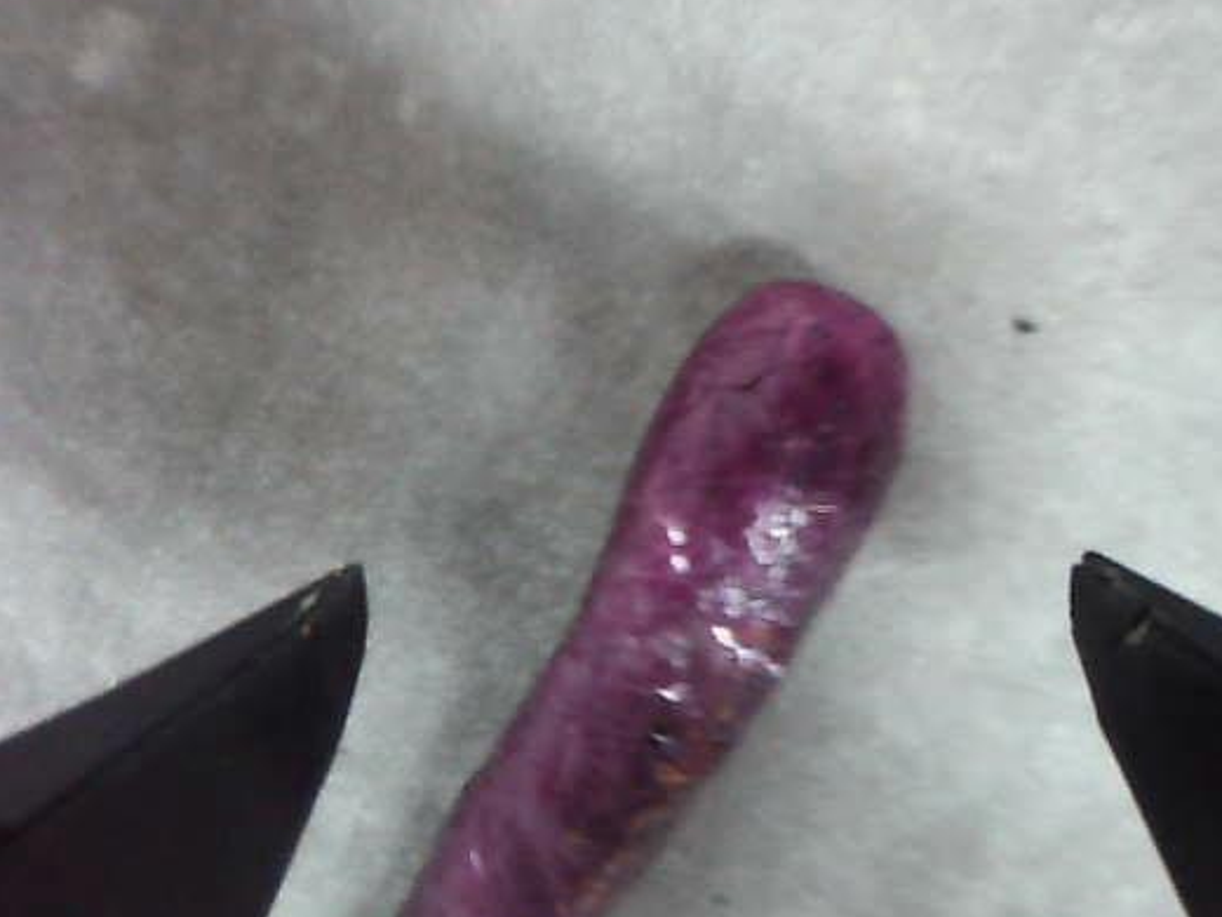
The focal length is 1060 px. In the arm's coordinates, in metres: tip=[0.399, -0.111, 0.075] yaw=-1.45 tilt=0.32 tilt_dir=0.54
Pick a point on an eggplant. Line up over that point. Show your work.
Eggplant: at (706, 614)
Spot straight below the gripper: (747, 545)
Error right in the image ≈ -0.006 m
Error up in the image ≈ -0.010 m
Image right, in the arm's axes = (cos(yaw), sin(yaw)) = (cos(-1.45), sin(-1.45)) = (0.121, -0.993)
Image up, in the arm's axes = (-sin(yaw), cos(yaw)) = (0.993, 0.121)
Move = error right · image right + error up · image up = -0.006 · (0.121, -0.993) + (-0.010) · (0.993, 0.121) = (-0.011, 0.005) m
Target = tip + move = (0.399, -0.111) + (-0.011, 0.005) = (0.388, -0.106) m
Length of the move = √((-0.011)² + 0.005²) = 0.012 m
Lined up already (within 0.02 m)? 0.012 < 0.02, so yes
